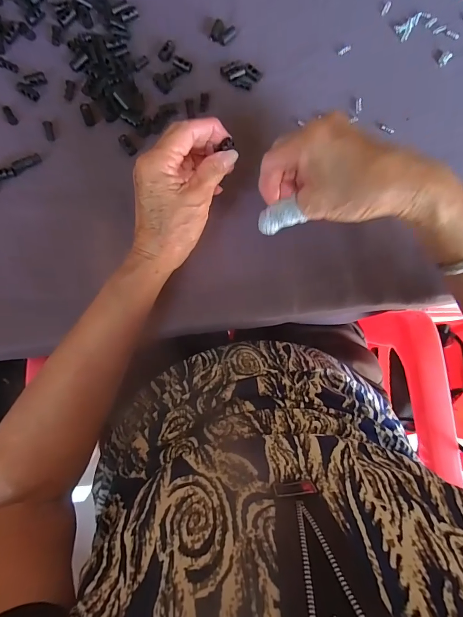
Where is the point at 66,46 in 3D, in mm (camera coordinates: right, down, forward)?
(-160, -254, 327)

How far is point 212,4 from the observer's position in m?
0.341

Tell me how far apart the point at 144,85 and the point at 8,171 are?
152mm

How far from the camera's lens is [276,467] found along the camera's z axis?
22.2 centimetres

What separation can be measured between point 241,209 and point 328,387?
7.45 inches

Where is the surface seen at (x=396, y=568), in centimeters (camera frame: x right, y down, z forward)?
(8.0, 12.7, 16.4)

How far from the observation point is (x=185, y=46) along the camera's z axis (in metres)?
0.335

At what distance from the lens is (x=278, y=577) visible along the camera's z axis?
0.527 ft

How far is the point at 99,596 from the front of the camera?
0.564 ft

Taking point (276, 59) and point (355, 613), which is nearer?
point (355, 613)

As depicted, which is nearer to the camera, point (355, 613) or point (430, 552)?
point (355, 613)

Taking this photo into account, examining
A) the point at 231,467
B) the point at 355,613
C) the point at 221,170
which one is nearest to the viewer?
the point at 355,613

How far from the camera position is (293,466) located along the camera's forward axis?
0.226 metres

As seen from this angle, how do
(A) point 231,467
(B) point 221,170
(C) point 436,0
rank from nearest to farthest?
(A) point 231,467 → (B) point 221,170 → (C) point 436,0

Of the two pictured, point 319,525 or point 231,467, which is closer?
point 319,525

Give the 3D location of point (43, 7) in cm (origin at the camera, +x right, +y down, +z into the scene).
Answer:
(-18.2, -29.1, 32.6)

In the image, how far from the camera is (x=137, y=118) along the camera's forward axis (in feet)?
1.068

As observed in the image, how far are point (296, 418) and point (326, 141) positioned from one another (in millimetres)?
210

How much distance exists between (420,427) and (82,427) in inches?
13.56

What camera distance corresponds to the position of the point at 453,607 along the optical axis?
0.147 meters

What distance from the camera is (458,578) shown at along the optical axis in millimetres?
159

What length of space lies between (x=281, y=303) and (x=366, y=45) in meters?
0.291

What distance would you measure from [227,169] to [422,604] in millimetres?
302
